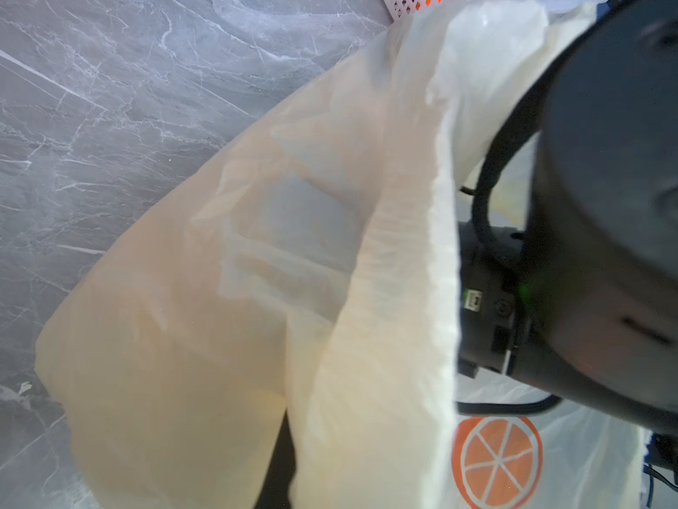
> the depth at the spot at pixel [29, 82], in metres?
0.206
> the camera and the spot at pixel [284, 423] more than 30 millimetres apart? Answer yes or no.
Yes
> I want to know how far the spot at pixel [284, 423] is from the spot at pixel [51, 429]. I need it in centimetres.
21.8
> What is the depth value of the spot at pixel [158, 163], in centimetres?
23.4
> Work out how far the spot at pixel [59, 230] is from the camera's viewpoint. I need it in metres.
0.196
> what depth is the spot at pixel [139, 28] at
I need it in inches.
9.9
